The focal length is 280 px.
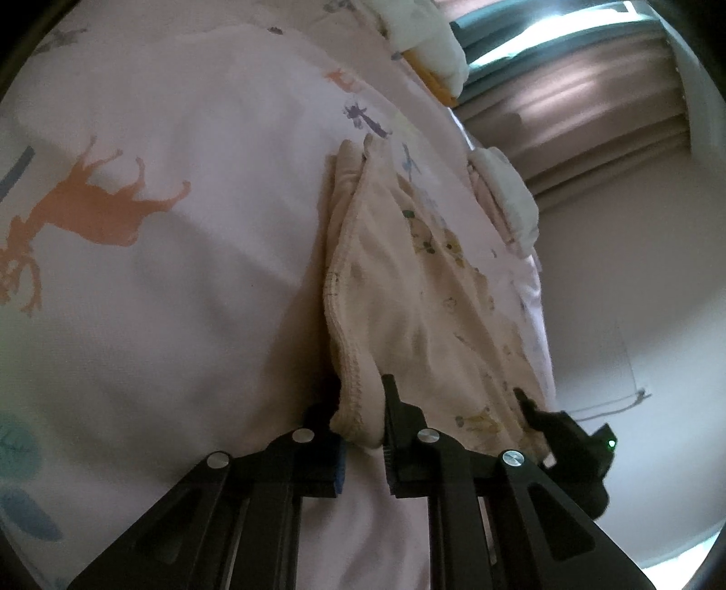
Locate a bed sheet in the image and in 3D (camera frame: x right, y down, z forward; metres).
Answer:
(181,282), at (-0.060, -0.009, 0.080)

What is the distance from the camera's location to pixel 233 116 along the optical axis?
0.122 m

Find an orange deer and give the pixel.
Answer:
[91,199]

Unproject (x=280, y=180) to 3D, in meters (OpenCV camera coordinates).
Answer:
(-0.044, -0.069, 0.136)

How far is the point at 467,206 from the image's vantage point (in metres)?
0.489

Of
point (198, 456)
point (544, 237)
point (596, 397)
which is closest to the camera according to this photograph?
point (198, 456)

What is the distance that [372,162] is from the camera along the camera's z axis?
0.176 m

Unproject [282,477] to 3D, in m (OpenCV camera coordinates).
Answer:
(-0.021, 0.043, 0.060)

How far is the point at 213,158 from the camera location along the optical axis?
104 mm

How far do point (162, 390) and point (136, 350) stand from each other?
0.014 metres

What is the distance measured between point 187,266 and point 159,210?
0.025 m

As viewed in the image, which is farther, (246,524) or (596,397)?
(596,397)

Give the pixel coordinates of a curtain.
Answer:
[612,100]

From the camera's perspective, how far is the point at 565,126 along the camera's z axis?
96.8cm

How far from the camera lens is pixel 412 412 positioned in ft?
0.304

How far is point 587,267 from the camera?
1112 millimetres

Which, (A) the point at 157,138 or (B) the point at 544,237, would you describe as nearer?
(A) the point at 157,138

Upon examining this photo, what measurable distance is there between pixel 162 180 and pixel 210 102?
2.97 inches

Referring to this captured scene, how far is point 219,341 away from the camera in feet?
0.279

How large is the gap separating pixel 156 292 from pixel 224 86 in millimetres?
150
